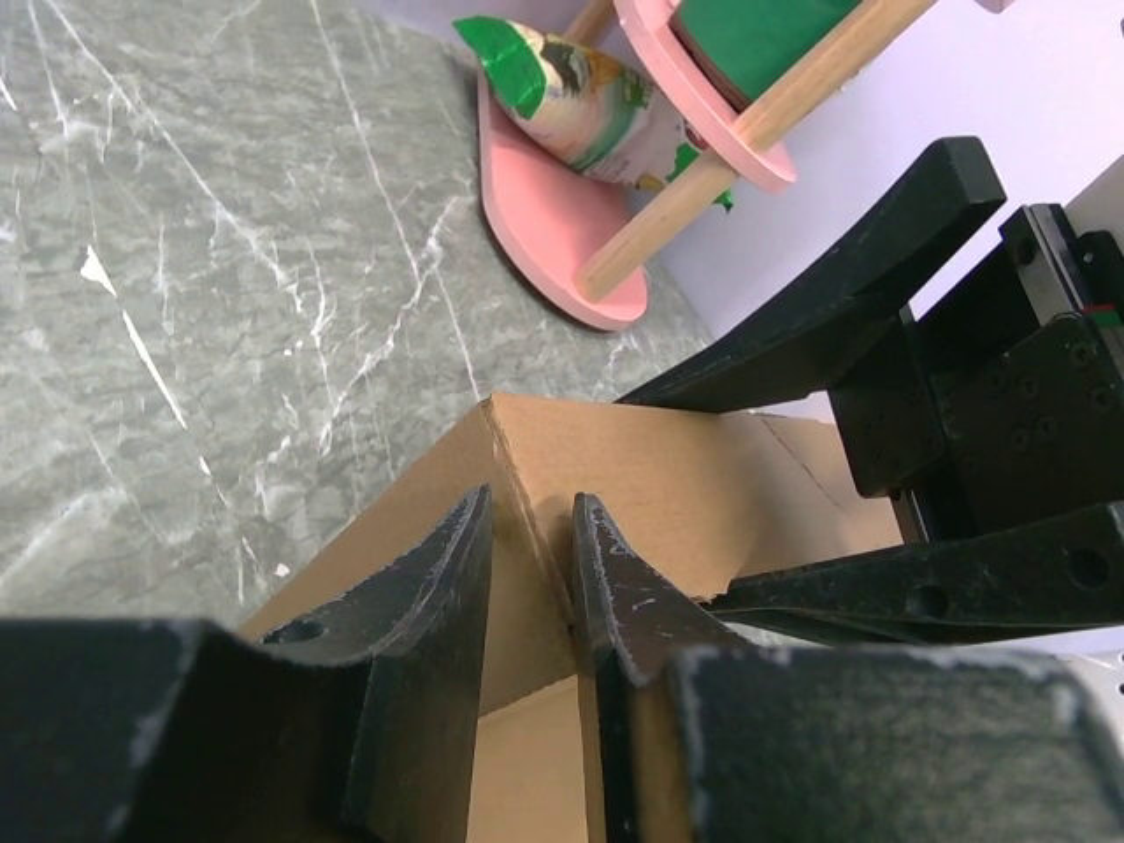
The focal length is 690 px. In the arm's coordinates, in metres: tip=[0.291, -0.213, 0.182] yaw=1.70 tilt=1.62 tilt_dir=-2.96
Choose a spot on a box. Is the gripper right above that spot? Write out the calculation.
Box: at (720, 499)
Going straight down, the gripper lands at: (532, 507)
Error right in the image ≈ 0.065 m
Error up in the image ≈ 0.032 m
Image right, in the arm's axes = (cos(yaw), sin(yaw)) = (cos(1.70), sin(1.70)) = (-0.129, 0.992)
Image up, in the arm's axes = (-sin(yaw), cos(yaw)) = (-0.992, -0.129)
Move = error right × image right + error up × image up = 0.065 × (-0.129, 0.992) + 0.032 × (-0.992, -0.129) = (-0.040, 0.060) m
Goal = tip + move = (0.291, -0.213) + (-0.040, 0.060) = (0.251, -0.153) m
Distance to move = √((-0.040)² + 0.060²) = 0.072 m
Lined up (within 0.02 m)? 0.072 ≥ 0.02, so no
